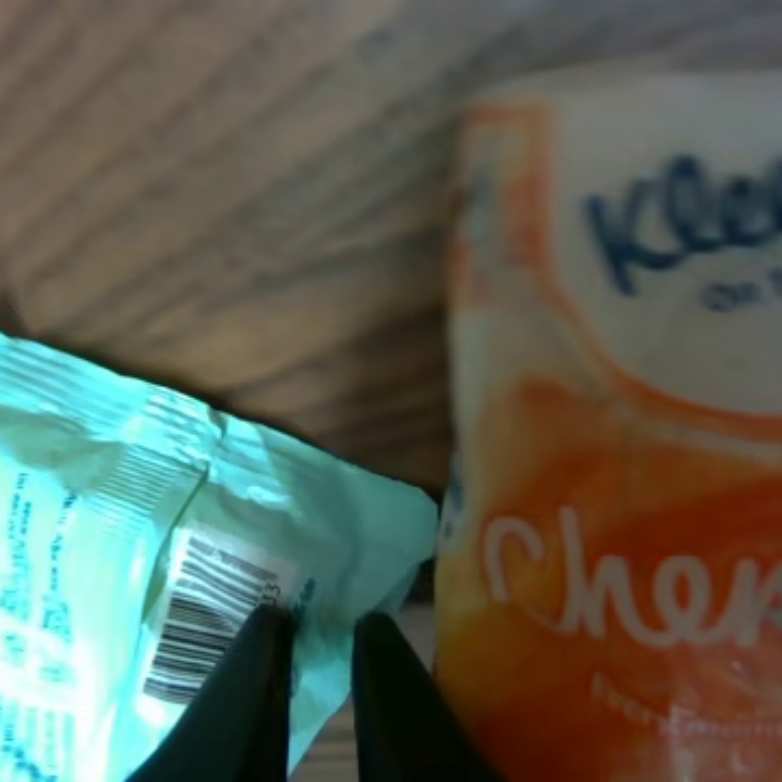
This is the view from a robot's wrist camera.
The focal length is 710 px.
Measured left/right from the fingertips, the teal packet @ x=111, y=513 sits 3 centimetres left.
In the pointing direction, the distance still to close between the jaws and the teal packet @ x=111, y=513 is 1 centimetre.
